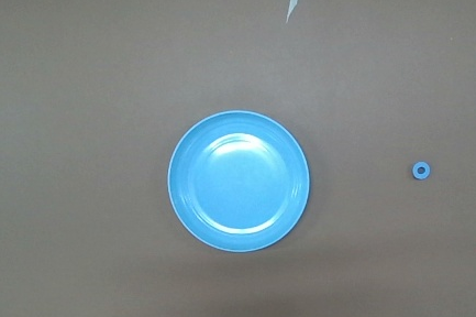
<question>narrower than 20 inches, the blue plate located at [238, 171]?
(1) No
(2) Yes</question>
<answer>2</answer>
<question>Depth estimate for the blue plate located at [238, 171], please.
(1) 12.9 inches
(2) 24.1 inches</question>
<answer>2</answer>
